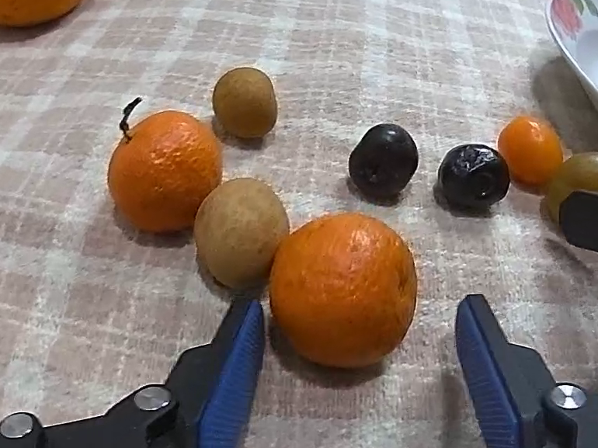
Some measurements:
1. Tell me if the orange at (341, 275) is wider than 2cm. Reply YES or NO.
YES.
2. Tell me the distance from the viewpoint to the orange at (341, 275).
10.4cm.
